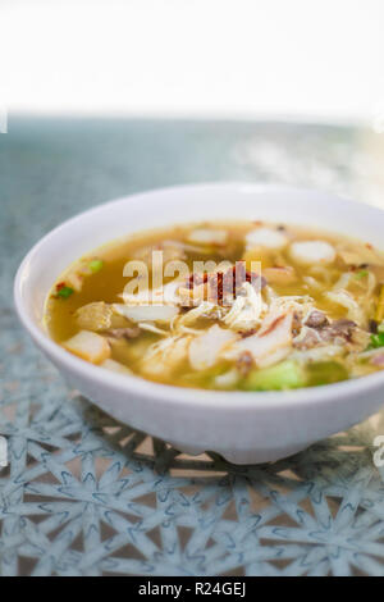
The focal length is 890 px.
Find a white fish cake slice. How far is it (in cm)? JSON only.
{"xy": [88, 346], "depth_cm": 39.5}
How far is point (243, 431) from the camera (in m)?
0.332
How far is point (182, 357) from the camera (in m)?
0.395
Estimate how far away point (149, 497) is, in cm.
37.2
